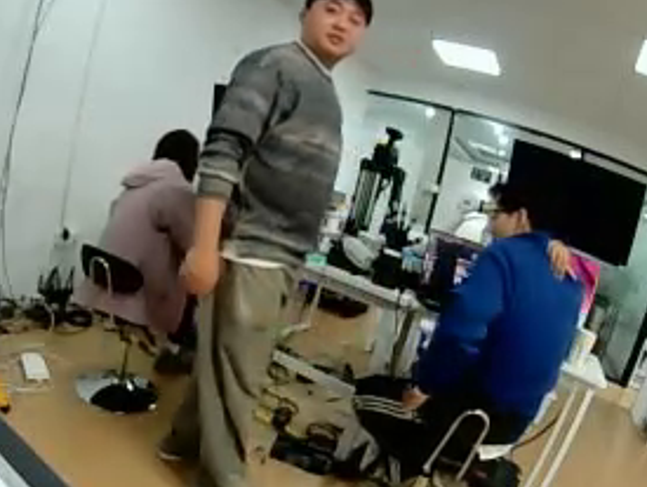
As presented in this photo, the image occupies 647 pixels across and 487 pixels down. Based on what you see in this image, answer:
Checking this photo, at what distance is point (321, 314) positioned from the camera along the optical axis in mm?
4159

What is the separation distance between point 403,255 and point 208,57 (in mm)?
2518

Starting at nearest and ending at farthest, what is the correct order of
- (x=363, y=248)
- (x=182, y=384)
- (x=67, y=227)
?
(x=363, y=248), (x=182, y=384), (x=67, y=227)

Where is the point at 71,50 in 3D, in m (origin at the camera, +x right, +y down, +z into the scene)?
(-1.393, -1.206, 2.515)

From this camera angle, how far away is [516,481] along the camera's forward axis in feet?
6.93

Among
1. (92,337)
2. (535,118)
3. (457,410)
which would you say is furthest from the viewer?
(535,118)

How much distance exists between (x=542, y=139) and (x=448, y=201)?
138.1 centimetres

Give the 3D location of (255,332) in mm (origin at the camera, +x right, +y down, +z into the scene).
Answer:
(-184, 243, 1326)

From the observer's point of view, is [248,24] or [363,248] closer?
[363,248]

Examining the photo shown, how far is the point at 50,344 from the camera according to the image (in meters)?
2.21

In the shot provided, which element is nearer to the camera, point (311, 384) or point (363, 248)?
point (363, 248)

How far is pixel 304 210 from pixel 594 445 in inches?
116.84

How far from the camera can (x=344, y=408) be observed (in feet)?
8.08

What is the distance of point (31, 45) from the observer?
2.27 meters

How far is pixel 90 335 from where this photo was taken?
245.6 cm

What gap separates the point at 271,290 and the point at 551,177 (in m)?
1.30

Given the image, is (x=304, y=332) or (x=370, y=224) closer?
(x=304, y=332)

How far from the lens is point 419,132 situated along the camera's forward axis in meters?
5.84

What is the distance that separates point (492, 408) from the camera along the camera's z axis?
1.30m

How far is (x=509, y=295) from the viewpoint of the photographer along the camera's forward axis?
1.28m

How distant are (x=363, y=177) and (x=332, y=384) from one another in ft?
7.58

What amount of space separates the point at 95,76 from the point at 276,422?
227.1 cm

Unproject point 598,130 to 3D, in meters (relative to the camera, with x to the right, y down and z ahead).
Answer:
(3.180, -1.362, 4.929)
